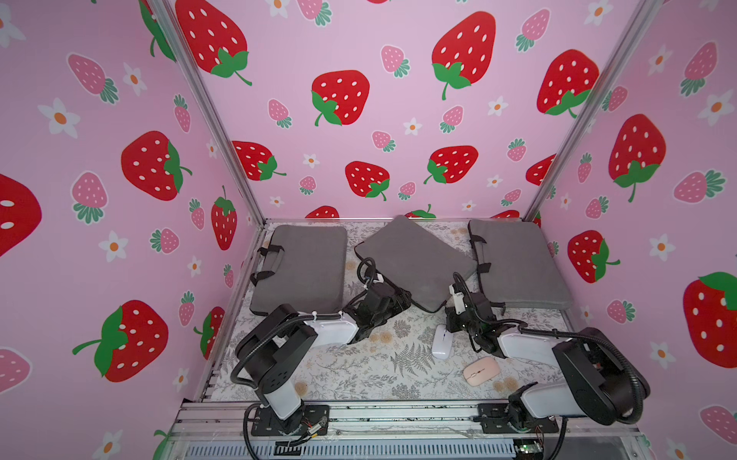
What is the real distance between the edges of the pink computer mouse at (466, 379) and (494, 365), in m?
0.10
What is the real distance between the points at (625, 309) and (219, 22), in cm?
132.8
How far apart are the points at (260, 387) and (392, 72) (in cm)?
86.7
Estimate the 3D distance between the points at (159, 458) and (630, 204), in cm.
139.7
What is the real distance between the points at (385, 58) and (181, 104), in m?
0.59
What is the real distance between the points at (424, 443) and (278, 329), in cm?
54.5
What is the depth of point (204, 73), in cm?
81.3
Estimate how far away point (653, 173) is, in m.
0.69
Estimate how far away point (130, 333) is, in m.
0.62
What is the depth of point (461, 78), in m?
0.84
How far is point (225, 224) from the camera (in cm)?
100.6
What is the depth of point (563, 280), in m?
1.00
